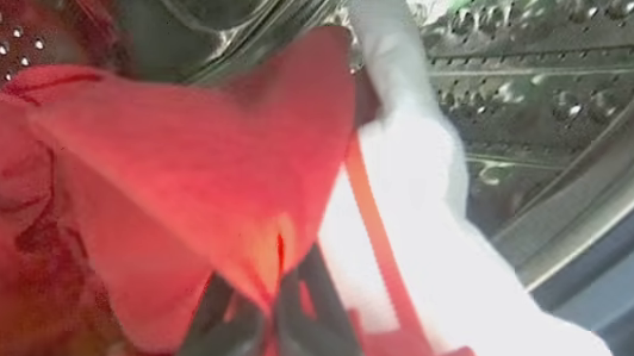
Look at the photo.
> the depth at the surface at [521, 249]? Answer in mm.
About 196mm.
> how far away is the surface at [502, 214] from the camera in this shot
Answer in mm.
About 214mm from the camera.
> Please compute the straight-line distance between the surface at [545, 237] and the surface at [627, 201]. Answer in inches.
Straight line: 1in.
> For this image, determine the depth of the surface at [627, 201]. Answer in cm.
Close to 17cm.
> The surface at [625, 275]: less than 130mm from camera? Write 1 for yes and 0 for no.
0
